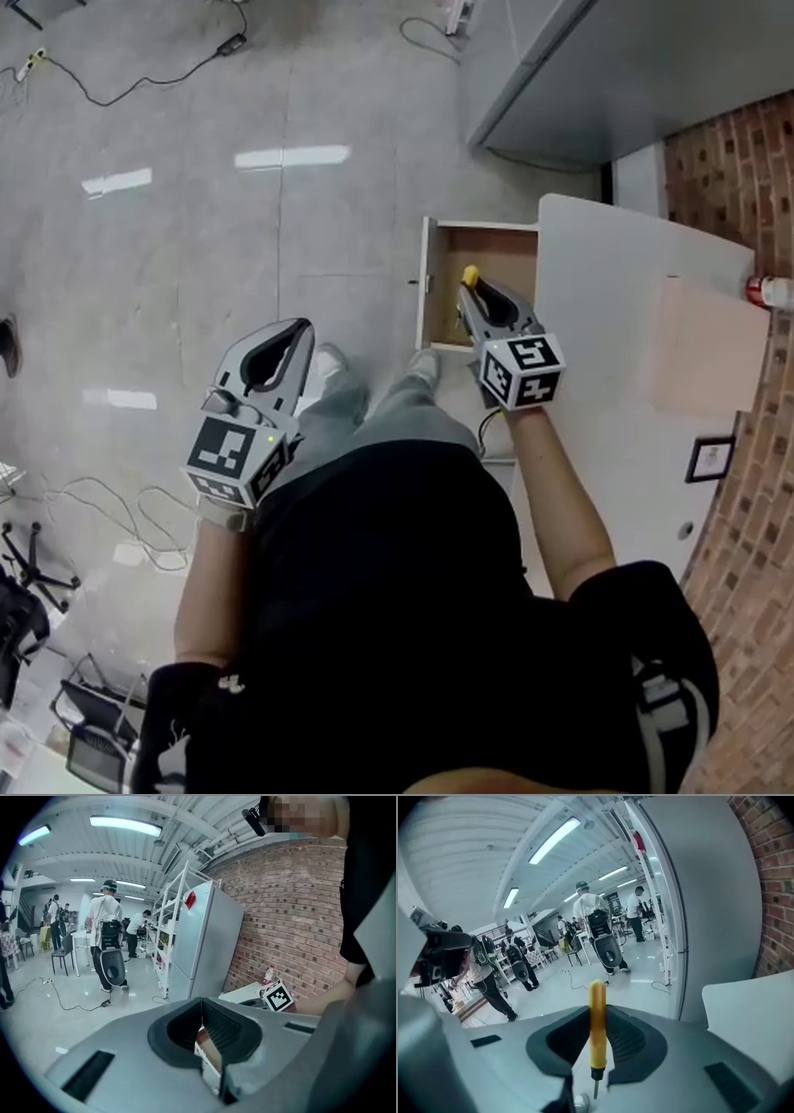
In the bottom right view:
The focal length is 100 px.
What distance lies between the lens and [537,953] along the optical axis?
3299mm

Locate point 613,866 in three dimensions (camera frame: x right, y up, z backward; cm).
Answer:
(66.3, 338.9, -327.3)

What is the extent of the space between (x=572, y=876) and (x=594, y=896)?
2.73 m

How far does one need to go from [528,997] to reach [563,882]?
147.74 inches

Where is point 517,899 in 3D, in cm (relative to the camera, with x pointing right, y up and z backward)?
(-276.5, 191.5, -292.3)

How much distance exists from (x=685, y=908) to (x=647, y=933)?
2.37 metres

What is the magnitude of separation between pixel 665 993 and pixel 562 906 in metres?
4.68

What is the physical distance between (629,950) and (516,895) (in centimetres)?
386.3

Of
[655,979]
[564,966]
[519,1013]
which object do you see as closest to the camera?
[655,979]

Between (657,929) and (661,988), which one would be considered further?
(657,929)

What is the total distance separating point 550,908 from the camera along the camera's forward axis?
419.4 centimetres

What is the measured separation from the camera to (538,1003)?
167.2 centimetres

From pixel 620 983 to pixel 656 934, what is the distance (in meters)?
1.86

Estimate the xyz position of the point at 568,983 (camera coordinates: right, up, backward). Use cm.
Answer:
(-55.1, -56.9, -200.2)

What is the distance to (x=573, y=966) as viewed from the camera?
278.5 cm

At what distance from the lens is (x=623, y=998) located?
3.828ft

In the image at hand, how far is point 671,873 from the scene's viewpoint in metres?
0.32

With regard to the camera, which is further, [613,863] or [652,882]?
[613,863]

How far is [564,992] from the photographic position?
5.725ft

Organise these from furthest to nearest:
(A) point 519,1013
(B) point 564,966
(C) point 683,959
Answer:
(B) point 564,966 > (A) point 519,1013 > (C) point 683,959

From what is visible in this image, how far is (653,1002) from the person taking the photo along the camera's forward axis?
36.94 inches

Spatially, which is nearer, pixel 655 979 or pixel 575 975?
pixel 655 979

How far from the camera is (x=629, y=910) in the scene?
2603 millimetres
